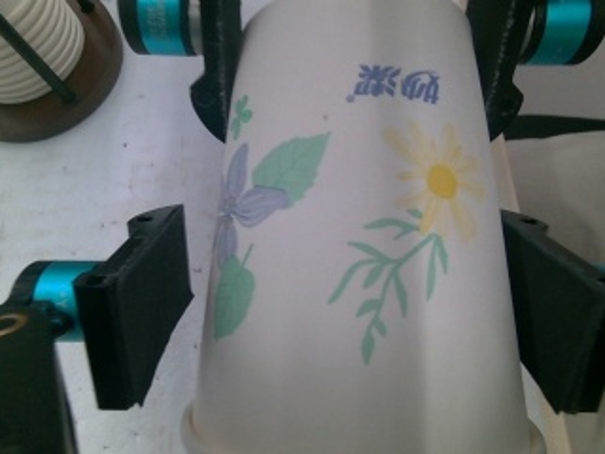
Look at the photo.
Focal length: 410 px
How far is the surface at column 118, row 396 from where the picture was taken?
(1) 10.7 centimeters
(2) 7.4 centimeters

2

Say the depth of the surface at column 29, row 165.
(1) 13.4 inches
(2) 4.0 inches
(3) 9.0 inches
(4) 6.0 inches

3

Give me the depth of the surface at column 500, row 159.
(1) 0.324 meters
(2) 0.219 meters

2

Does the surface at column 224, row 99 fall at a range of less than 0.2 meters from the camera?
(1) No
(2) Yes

2

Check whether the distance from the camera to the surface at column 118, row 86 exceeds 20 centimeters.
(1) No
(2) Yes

2

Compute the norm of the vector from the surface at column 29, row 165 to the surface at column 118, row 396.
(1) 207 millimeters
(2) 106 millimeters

1

